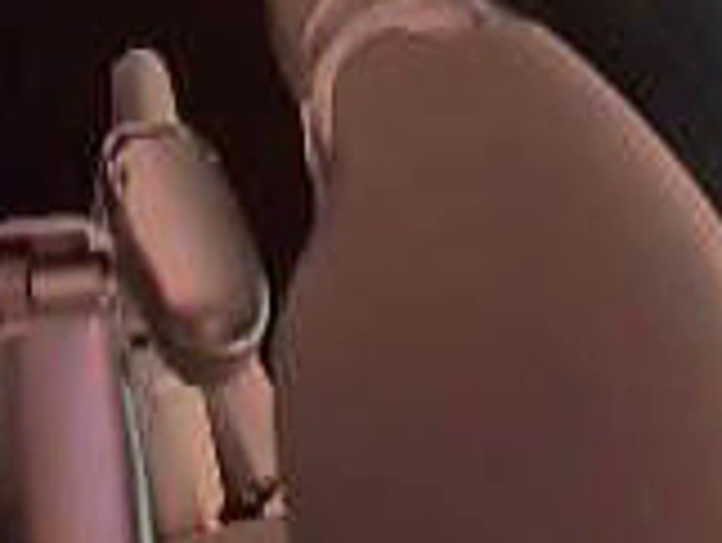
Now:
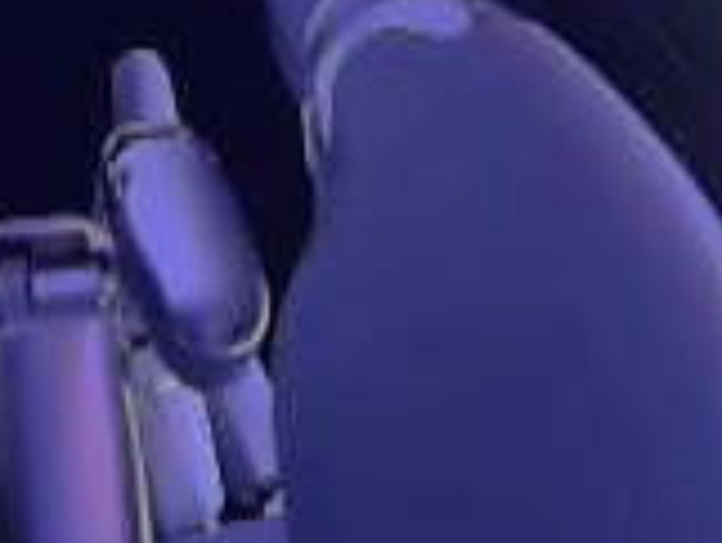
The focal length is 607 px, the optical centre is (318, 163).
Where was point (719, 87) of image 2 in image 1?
[721, 88]
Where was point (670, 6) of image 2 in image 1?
[672, 6]
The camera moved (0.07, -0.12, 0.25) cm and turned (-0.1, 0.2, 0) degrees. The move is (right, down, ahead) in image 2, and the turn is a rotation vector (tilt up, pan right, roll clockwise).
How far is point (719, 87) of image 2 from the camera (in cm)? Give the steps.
Same point in image 1: (721, 88)
Lens distortion: too large to triangulate
Depth by eye: about 160.3 cm
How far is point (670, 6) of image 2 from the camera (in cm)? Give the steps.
Same point in image 1: (672, 6)
Lens distortion: too large to triangulate
Depth by eye: about 156.4 cm
